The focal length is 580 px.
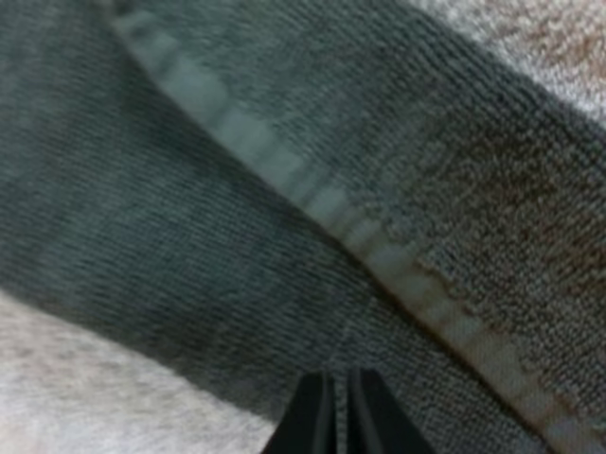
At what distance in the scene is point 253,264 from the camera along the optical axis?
6.67 inches

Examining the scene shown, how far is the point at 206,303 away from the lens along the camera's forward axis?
17.3cm

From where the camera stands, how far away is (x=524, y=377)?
0.524 feet

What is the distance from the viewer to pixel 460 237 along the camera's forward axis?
0.157 meters

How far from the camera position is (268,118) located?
0.165 m

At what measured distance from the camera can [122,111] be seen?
0.173m

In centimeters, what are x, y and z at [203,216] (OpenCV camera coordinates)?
(-3.2, -0.6, 17.1)

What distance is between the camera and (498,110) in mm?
150

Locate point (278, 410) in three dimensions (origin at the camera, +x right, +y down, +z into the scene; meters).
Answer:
(-0.009, 0.052, 0.174)

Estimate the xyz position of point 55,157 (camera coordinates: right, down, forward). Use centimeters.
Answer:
(-7.8, -2.4, 17.7)

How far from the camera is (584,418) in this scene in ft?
0.519

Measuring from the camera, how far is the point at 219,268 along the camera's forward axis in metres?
0.172

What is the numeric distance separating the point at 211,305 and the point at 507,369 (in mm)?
86

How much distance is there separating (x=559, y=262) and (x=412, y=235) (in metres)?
0.039

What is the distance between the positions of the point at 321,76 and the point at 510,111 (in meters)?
0.051

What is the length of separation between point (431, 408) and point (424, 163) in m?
0.070

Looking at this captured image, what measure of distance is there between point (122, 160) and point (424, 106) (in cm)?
9.0

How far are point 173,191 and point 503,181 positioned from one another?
0.308ft
